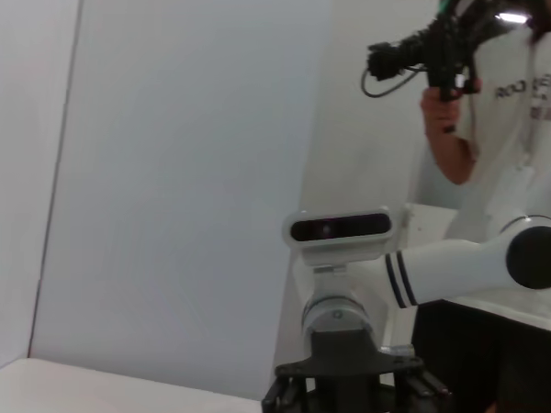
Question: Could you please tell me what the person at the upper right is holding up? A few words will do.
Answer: A camera-like device

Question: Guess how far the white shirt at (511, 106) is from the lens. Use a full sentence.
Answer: The white shirt at (511, 106) sits 105.2 centimeters from the camera.

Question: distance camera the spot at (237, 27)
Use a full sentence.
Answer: The camera sees the spot at (237, 27) at a depth of 89.9 centimeters.

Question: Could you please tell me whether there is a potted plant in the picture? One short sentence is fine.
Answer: No, there is no potted plant in the picture.

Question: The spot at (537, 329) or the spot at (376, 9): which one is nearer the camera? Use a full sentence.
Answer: The spot at (537, 329) and the spot at (376, 9) differ in depth, and the closer of them is the spot at (537, 329).

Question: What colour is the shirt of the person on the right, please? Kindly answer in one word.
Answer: White

